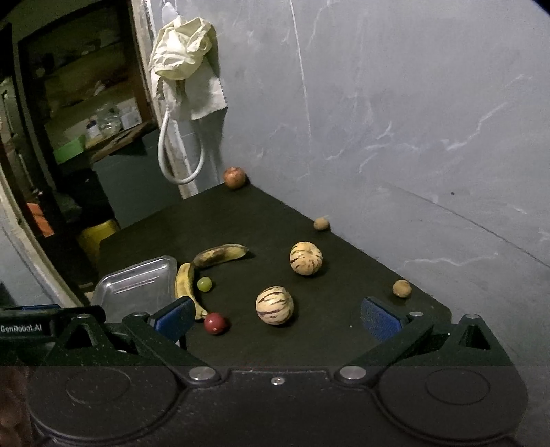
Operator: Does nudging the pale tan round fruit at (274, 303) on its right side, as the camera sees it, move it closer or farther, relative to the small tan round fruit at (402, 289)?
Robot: farther
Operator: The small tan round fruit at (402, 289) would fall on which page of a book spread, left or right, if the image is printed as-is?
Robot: right
